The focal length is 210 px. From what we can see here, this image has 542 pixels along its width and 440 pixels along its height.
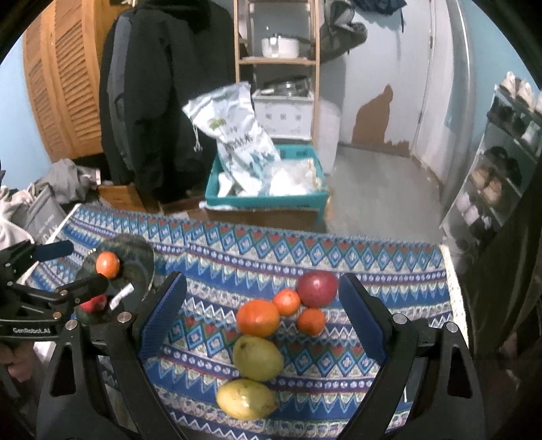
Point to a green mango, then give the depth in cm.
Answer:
(257, 357), 22.2 cm

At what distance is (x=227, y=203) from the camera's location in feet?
1.89

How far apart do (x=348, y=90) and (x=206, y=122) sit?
122.5 cm

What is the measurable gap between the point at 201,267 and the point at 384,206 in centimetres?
105.0

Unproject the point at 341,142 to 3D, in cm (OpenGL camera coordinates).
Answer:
(64.2, 61.7, -151.6)

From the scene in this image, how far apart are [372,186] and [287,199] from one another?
2.839ft

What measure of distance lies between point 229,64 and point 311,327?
836mm

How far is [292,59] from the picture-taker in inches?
22.21

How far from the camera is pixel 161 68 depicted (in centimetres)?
45.3

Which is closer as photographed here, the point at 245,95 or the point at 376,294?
the point at 376,294

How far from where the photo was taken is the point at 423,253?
1.173 feet

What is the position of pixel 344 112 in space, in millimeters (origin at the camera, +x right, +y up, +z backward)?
(620, 797, -1337)

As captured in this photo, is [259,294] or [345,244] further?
[345,244]

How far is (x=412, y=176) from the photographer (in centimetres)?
124.0

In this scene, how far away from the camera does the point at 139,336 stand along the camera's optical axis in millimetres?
62

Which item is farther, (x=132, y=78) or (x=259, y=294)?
(x=132, y=78)

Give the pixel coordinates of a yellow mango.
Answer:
[246,399]

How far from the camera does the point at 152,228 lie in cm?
46.4

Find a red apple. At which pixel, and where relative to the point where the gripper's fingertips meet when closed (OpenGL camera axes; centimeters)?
[317, 288], offset (8.3, -6.9, -16.7)

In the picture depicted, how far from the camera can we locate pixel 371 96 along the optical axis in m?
1.19
